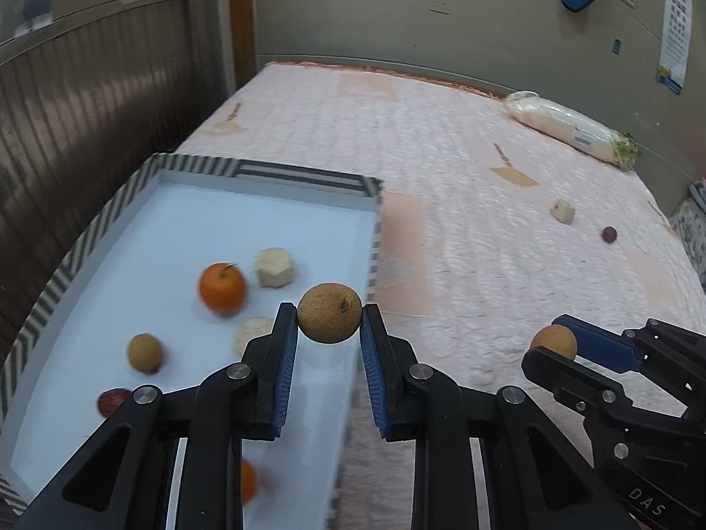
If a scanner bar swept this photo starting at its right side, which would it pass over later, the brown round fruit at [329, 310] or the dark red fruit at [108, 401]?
The dark red fruit
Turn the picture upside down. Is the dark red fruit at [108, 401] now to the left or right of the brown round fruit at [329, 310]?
Right
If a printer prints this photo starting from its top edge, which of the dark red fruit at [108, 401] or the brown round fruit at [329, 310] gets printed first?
The brown round fruit
